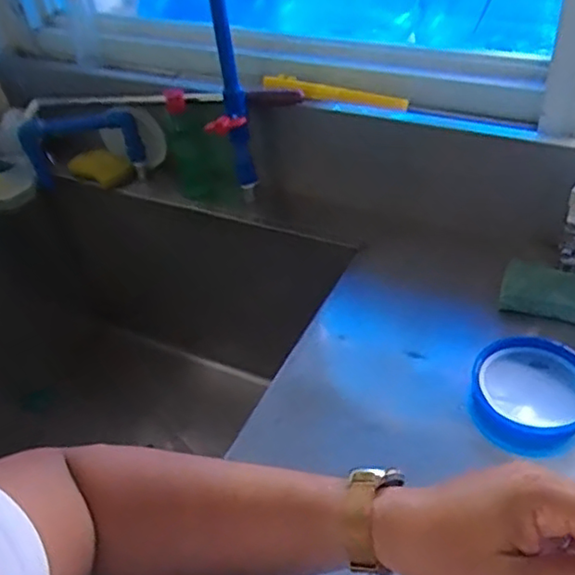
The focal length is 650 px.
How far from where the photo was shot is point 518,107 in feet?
2.889

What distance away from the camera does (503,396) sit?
689 millimetres

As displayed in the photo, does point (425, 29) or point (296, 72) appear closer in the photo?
point (296, 72)

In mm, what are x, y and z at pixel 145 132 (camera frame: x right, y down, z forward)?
(-229, -249, 1051)

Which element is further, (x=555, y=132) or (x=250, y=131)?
(x=250, y=131)

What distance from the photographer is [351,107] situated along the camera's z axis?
881 millimetres

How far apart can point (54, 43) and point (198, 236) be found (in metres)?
0.403

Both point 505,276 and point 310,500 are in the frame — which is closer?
point 310,500

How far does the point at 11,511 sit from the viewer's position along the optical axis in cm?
30.2

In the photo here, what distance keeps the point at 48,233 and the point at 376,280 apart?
0.604m

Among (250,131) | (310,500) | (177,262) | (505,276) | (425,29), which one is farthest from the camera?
(177,262)

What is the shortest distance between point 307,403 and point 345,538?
0.386m

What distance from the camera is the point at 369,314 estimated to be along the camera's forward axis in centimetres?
79.7

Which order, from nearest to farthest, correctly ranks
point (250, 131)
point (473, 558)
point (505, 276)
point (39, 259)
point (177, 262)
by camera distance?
point (473, 558) < point (505, 276) < point (250, 131) < point (39, 259) < point (177, 262)

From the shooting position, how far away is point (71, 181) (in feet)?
3.504

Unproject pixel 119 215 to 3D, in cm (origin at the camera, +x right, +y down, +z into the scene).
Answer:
(-28.9, -12.3, 112.0)

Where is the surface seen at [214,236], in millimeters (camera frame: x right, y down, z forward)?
(-140, -97, 1256)

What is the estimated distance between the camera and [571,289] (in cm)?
75.1

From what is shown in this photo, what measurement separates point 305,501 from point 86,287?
1051 mm

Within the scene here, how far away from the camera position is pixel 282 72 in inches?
36.25

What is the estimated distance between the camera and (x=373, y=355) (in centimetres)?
75.4

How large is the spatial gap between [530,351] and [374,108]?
15.68 inches

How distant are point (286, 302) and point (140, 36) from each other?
25.49 inches
